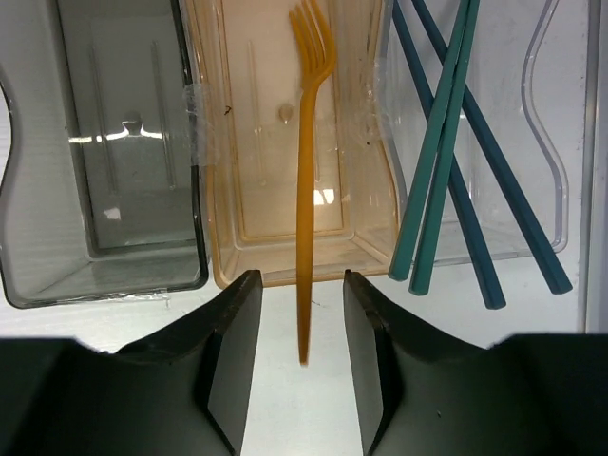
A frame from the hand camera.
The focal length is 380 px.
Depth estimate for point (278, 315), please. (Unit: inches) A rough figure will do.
9 inches
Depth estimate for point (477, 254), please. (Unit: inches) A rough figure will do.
6 inches
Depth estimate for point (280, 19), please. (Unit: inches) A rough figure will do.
8 inches
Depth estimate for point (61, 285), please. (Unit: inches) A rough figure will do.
7 inches
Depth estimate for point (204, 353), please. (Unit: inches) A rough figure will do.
3 inches
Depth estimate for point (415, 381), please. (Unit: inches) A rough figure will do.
2 inches
